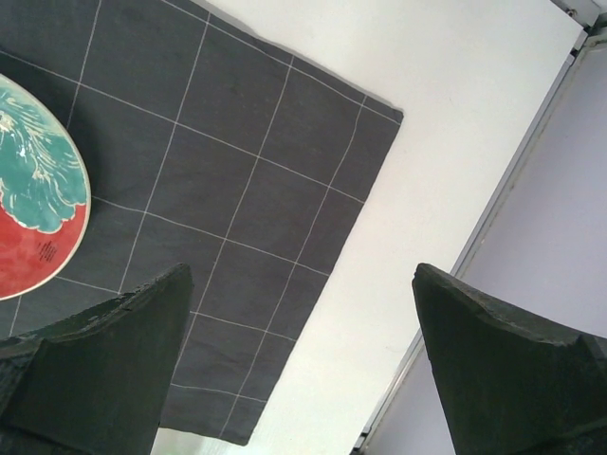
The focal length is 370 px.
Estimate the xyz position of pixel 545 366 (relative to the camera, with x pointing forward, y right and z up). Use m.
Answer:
(0.068, 0.045, -0.026)

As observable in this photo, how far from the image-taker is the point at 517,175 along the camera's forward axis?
0.491 metres

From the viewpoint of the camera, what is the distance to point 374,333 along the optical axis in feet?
1.638

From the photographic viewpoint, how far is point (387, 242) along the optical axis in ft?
1.515

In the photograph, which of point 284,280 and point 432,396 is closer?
point 284,280

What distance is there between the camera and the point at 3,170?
329 mm

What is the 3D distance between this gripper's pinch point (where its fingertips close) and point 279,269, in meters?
0.290

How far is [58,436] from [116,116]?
0.339 m

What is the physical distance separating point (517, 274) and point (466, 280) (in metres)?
0.076

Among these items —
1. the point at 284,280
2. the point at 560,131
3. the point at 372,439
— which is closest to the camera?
the point at 284,280

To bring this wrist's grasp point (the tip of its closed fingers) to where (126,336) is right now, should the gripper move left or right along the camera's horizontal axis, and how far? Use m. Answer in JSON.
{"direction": "left", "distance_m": 0.044}

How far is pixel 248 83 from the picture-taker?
0.366 metres

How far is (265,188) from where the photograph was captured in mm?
402

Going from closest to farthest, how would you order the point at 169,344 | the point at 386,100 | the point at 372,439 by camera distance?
the point at 169,344 → the point at 386,100 → the point at 372,439

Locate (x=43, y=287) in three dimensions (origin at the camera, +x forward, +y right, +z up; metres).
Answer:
(0.377, -0.271, -0.062)

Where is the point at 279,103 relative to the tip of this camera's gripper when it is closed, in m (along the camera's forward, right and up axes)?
(0.230, -0.026, 0.143)

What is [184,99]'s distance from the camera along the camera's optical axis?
0.357m

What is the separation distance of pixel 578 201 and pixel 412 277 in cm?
21.0

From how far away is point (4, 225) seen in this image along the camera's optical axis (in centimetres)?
34.2

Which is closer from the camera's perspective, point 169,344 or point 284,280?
point 169,344

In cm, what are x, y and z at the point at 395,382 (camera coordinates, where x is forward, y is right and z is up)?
(54.3, 13.2, -22.8)

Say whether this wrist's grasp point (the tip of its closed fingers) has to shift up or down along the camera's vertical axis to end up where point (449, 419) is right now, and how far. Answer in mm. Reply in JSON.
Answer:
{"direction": "down", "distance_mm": 42}

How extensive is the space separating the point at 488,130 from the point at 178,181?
14.46 inches

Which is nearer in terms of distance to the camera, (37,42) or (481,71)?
(37,42)

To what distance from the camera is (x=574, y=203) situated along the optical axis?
430 millimetres

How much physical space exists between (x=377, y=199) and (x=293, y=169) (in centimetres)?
10.9

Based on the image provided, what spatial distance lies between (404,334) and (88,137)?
1.460ft
